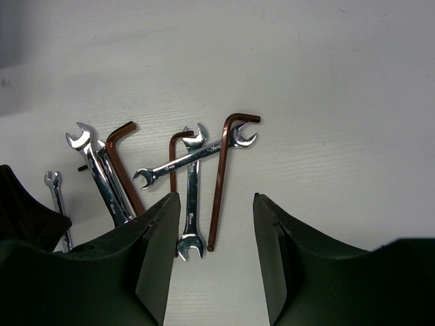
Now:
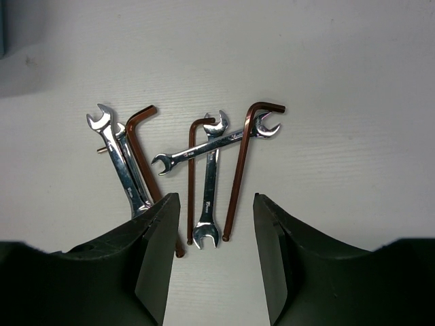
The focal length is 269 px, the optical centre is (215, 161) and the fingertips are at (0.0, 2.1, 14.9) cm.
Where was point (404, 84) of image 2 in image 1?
[368, 91]
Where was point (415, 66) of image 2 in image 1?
[377, 74]
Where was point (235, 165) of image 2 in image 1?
[215, 176]
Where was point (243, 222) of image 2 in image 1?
[226, 231]
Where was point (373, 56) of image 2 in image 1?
[338, 66]
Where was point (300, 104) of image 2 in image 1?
[274, 113]
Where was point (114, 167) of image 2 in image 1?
[96, 184]
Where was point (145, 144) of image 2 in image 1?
[125, 160]
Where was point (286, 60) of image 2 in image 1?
[258, 72]
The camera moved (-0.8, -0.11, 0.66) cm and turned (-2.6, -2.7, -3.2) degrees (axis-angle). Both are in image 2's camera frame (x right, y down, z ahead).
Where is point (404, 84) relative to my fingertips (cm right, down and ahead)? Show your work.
Match in image 1: (368, 91)
Lens distortion: small
Corrected for the turn = (368, 91) rotated by (2.6, 2.7, 3.2) degrees = (392, 85)
Disparity in x = 392 - 404 = -12 px
Pixels from centre = 392 - 215 = 177 px
Depth = (focal length · move right - pixels from centre · move ahead) / disparity = (269 · (-0.8) - 177 · 0.66) / (-12) = (-215.2 - 116.82) / (-12) = -332.02 / (-12) = 27.7 cm
Right of the camera ≈ 19.8 cm
Down from the camera ≈ -8.1 cm
Offset = (right, down, depth) - fingertips = (19.8, -8.1, 27.7) - (0.0, 2.1, 14.9) = (19.8, -10.2, 12.8) cm
Between the fingers? no
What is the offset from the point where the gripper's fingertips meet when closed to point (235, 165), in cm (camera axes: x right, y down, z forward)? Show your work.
Match in image 1: (215, 176)
Lens distortion: small
Corrected for the turn = (215, 176) rotated by (2.6, 2.7, 3.2) degrees = (227, 164)
Disparity in x = 227 - 235 = -8 px, too small to triangulate
Depth by eye ≈ 30.0 cm
Right of the camera = (x - centre x) · depth / focal length = (235 - 215) · 30.0 / 269 = 2.2 cm
Down from the camera = (y - centre y) · depth / focal length = (165 - 161) · 30.0 / 269 = 0.4 cm
Offset = (right, down, depth) - fingertips = (2.2, 0.4, 30.0) - (0.0, 2.1, 14.9) = (2.2, -1.7, 15.1) cm
Between the fingers? no
